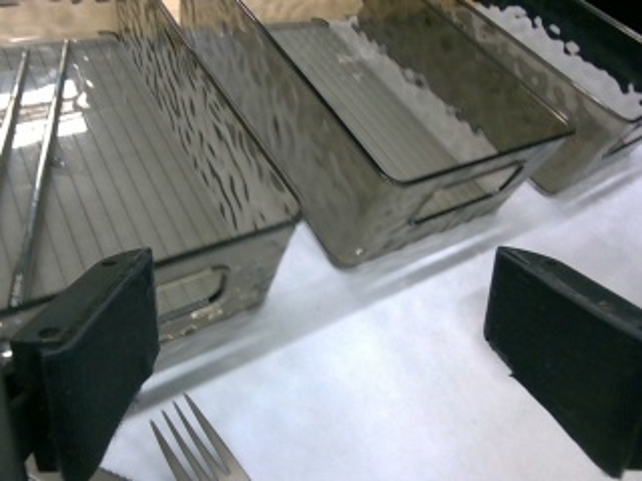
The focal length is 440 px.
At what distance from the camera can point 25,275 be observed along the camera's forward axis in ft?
0.653

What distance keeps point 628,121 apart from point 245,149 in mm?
261

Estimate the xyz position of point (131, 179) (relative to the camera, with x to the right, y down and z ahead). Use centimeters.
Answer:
(-11.2, -3.6, 25.0)

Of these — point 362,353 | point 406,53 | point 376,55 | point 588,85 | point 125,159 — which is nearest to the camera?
point 362,353

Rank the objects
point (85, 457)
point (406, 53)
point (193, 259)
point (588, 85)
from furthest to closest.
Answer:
point (588, 85) > point (406, 53) > point (193, 259) > point (85, 457)

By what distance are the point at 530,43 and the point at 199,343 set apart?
45.6 centimetres

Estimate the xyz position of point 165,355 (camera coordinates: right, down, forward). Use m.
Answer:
(-0.073, 0.054, 0.198)

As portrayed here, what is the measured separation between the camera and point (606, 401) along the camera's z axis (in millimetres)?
73

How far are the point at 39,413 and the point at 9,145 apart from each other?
242 millimetres

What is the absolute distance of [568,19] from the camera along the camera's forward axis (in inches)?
17.26

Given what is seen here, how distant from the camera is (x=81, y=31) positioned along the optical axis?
31.0 centimetres

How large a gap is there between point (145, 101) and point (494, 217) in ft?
0.854

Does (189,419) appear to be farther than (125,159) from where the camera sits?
No

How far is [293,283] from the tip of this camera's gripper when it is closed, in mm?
131

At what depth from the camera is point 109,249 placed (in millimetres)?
220

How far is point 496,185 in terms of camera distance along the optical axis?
28.4 centimetres

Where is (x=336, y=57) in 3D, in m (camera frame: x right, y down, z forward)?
(0.013, -0.165, 0.393)

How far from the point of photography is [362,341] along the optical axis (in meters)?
0.233

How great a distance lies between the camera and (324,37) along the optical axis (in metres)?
0.411

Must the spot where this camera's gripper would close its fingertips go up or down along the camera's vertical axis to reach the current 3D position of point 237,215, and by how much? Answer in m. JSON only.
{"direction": "up", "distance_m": 0.021}

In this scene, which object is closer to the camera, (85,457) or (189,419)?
(85,457)

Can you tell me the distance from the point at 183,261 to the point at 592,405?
0.118m

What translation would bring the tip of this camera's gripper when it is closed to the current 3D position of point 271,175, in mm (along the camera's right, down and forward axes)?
(-23, -36, 73)

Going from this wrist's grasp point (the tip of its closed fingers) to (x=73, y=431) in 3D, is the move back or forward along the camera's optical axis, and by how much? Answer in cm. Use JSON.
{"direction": "back", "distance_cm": 5.1}

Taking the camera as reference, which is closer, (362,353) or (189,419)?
(189,419)

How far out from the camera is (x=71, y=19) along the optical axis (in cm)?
30.3

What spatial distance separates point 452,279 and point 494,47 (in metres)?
0.192
